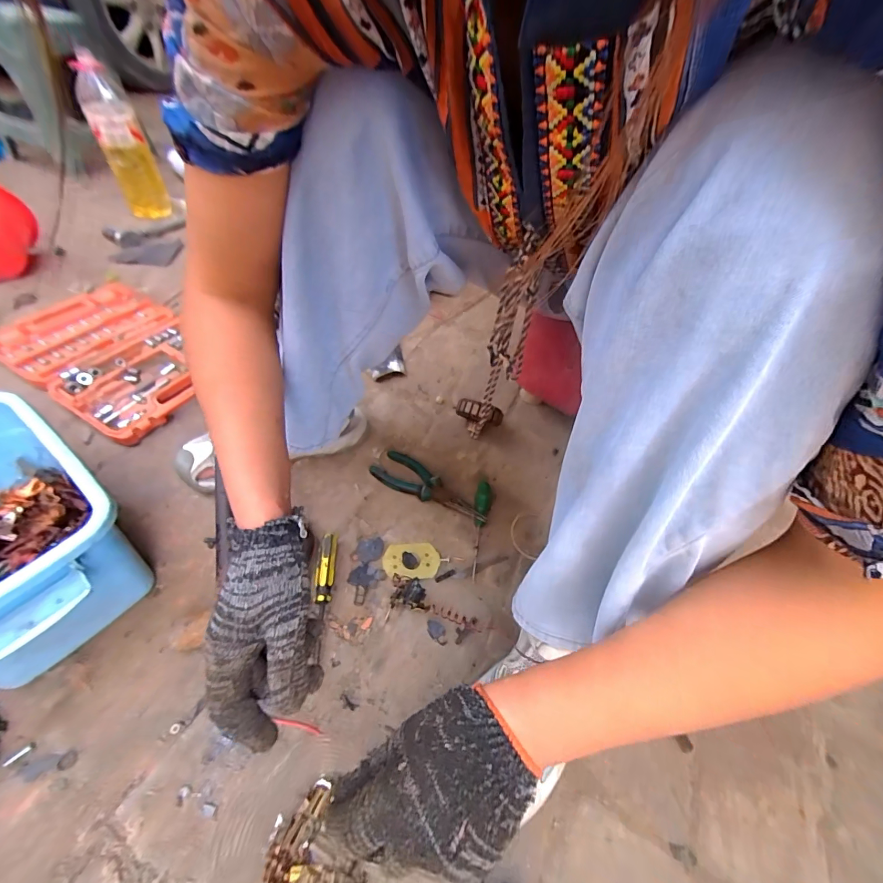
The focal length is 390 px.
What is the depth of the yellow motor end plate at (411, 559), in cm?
52.4
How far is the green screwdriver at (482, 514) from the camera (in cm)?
55.7
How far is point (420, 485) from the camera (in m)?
0.578
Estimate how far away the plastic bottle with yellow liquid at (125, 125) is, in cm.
97.4
